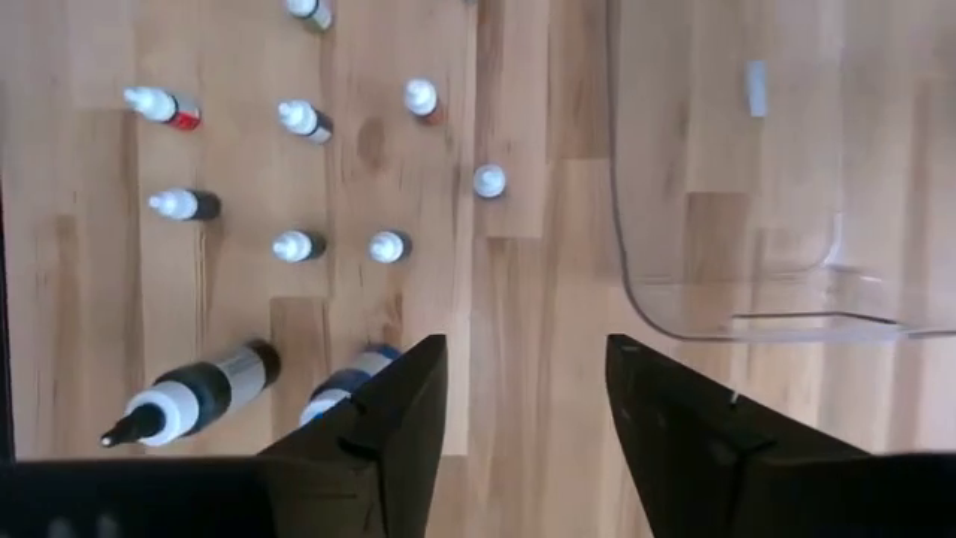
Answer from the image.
> Would moving the gripper 40 cm in its pointing direction leave it still before the small bottle located at [165, 106]? Answer yes or no.
No.
> Where's the white-capped bottle located at [184, 203] relative to the claw, left or right?
Left.
> Looking through the gripper camera, what's the vertical distance between the gripper's aim line and the small bottle located at [165, 106]? Give it in centimeters.
Up 4.6 cm.
> For alignment with the small bottle located at [165, 106], what lateral step should the arm take? Give it in centimeters.
Left 19.8 cm.
> Would the hand remain short of the white-capped bottle located at [184, 203] following a 30 cm forward move along its axis? Answer yes or no.
No.
